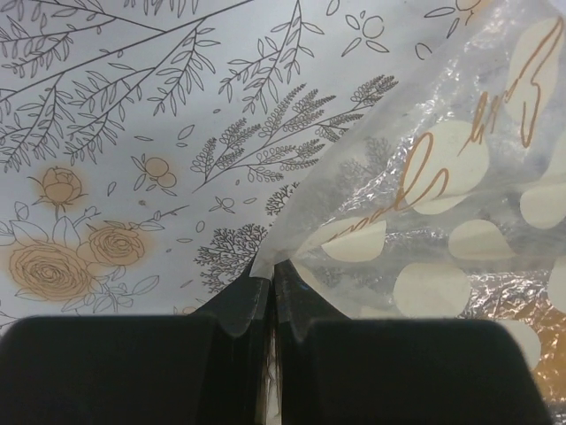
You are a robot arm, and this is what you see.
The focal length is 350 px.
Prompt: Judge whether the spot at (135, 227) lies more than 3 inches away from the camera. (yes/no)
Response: Yes.

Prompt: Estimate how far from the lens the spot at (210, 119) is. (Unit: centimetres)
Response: Approx. 14.6 centimetres.

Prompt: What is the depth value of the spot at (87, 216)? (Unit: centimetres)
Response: Approx. 16.6 centimetres.

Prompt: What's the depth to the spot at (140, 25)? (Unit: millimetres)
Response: Approx. 123 millimetres.

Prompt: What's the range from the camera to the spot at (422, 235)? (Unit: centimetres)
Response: Approx. 19.3 centimetres.

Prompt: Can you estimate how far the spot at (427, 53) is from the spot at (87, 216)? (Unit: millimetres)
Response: Approx. 168 millimetres.

